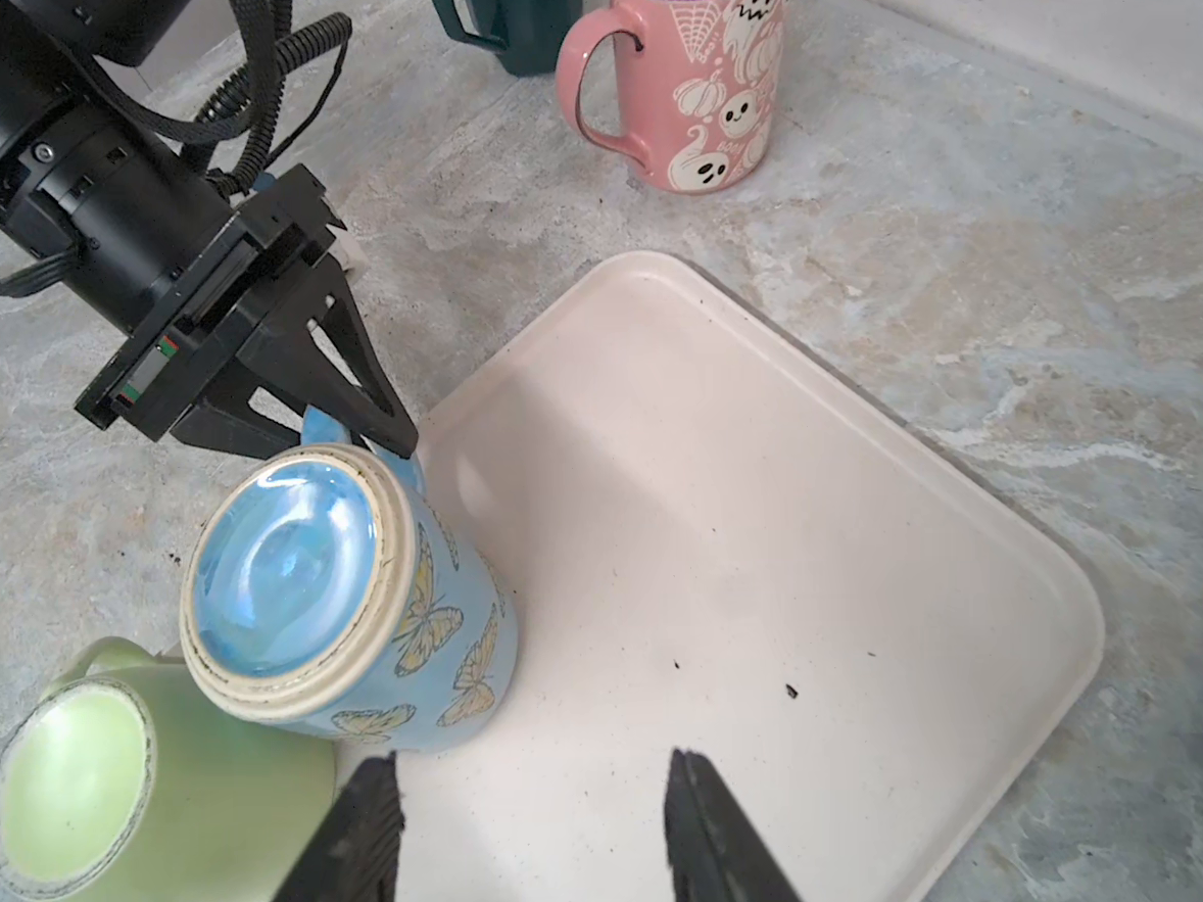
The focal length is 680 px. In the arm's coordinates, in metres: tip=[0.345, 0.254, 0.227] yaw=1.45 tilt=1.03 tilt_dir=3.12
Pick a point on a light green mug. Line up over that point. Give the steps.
Light green mug: at (152, 805)
Where the gripper would land: (612, 836)
Gap right in the picture ≈ -0.133 m
Gap up in the picture ≈ 0.007 m
Picture right, in the arm's axes = (cos(yaw), sin(yaw)) = (cos(1.45), sin(1.45)) = (0.121, 0.993)
Picture up, in the arm's axes = (-sin(yaw), cos(yaw)) = (-0.993, 0.121)
Move = gap right · picture right + gap up · picture up = -0.133 · (0.121, 0.993) + 0.007 · (-0.993, 0.121) = (-0.023, -0.131) m
Goal = tip + move = (0.345, 0.254) + (-0.023, -0.131) = (0.322, 0.123) m
Distance to move = √((-0.023)² + (-0.131)²) = 0.133 m
Already lined up (within 0.02 m)? 0.133 ≥ 0.02, so no
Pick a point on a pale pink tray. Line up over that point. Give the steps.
Pale pink tray: at (738, 546)
Where the gripper would land: (612, 836)
Gap right in the picture ≈ 0.064 m
Gap up in the picture ≈ 0.103 m
Picture right, in the arm's axes = (cos(yaw), sin(yaw)) = (cos(1.45), sin(1.45)) = (0.121, 0.993)
Picture up, in the arm's axes = (-sin(yaw), cos(yaw)) = (-0.993, 0.121)
Move = gap right · picture right + gap up · picture up = 0.064 · (0.121, 0.993) + 0.103 · (-0.993, 0.121) = (-0.095, 0.076) m
Goal = tip + move = (0.345, 0.254) + (-0.095, 0.076) = (0.250, 0.330) m
Distance to move = √((-0.095)² + 0.076²) = 0.122 m
Already lined up (within 0.02 m)? 0.122 ≥ 0.02, so no
